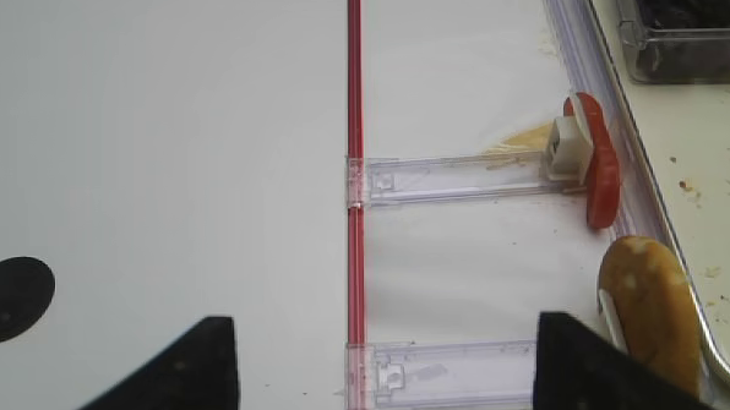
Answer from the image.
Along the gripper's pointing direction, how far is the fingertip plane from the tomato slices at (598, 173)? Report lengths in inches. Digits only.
9.5
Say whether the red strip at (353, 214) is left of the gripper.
Yes
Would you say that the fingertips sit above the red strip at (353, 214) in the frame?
No
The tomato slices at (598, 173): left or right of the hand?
right
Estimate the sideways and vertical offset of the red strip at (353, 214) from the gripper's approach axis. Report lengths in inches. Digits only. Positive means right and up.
[-0.7, -2.9]
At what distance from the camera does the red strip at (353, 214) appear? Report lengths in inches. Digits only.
15.6
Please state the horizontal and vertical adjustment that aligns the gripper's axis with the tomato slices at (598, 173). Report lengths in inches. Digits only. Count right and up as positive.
[5.1, -1.4]
